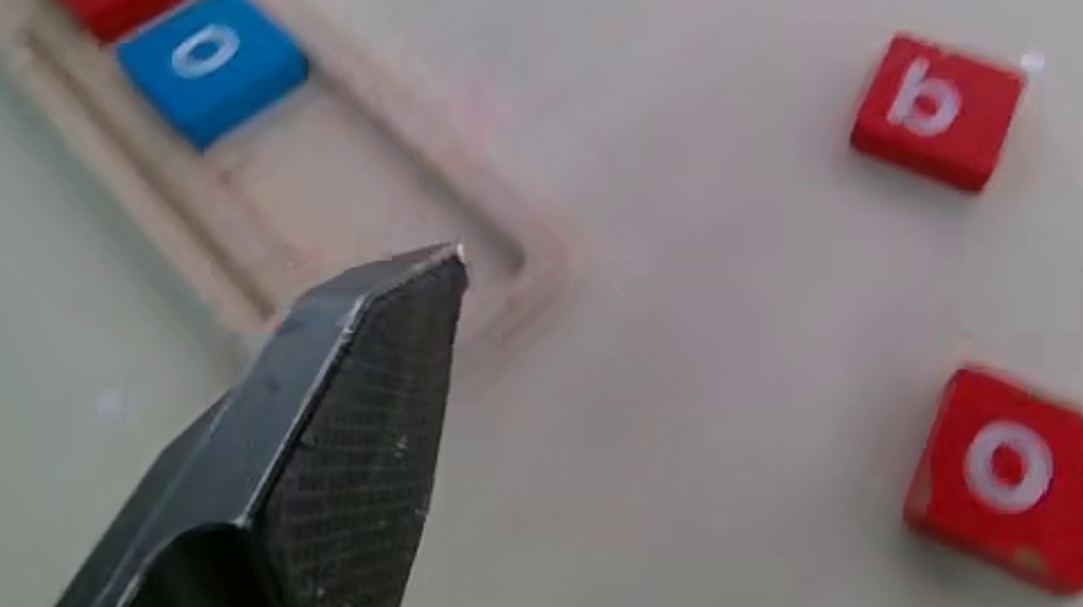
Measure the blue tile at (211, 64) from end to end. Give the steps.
Actual size: about 3.4 cm
Endpoints: (152, 104), (275, 23)
Apparent size = sqrt((275 - 152)^2 + (104 - 23)^2) = 147 px
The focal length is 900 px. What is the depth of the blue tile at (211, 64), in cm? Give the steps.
Distance = focal length * actual size / apparent size = 900 * 3.4 / 147 = 20.8 cm
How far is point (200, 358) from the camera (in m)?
0.169
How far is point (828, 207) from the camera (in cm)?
19.0
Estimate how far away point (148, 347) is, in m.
0.170
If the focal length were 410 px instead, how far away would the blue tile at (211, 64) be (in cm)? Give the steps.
Distance = focal length * actual size / apparent size = 410 * 3.4 / 147 = 9.5 cm
